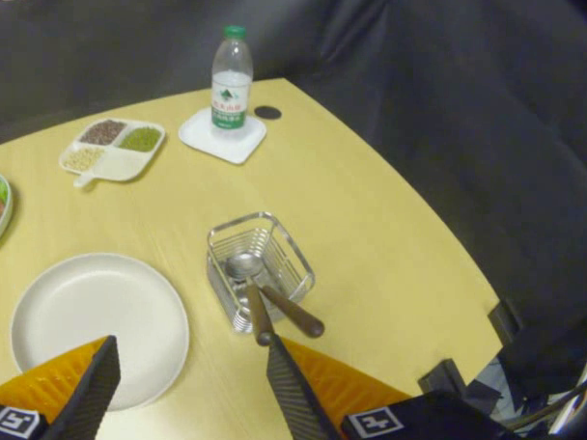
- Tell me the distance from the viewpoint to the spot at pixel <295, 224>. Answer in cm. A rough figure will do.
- ~45 cm.
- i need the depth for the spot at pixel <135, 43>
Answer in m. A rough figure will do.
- ~0.56 m.
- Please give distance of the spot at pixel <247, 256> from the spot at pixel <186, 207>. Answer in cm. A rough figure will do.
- ~13 cm.
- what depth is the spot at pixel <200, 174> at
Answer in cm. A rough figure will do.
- ~48 cm.
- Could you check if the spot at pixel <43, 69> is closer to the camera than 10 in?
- No.
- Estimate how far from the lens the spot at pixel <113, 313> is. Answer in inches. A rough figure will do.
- ~11 in.
